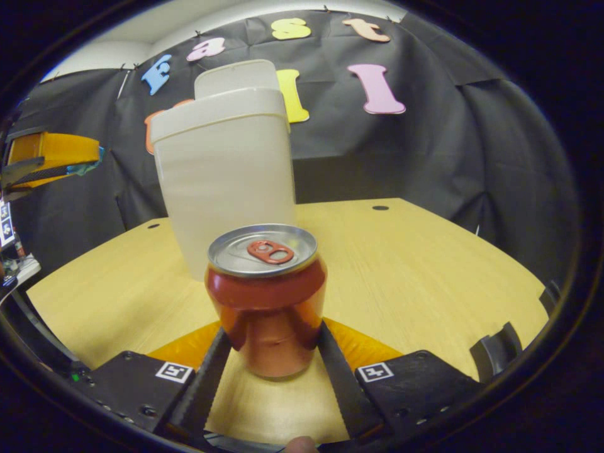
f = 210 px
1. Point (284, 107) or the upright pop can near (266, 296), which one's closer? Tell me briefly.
The upright pop can near (266, 296), by the look of it.
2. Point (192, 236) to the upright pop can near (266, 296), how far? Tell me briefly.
Looks like 9.0 in.
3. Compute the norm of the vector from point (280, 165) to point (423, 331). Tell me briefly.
Looks like 10.8 in.
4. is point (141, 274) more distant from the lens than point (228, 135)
Yes.
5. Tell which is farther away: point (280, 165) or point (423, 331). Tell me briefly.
I think point (280, 165).
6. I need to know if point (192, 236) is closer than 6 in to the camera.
No.
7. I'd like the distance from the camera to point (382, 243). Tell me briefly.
Maybe 14.6 in.
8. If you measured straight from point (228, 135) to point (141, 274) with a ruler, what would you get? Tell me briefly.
Around 13.6 in, point to point.
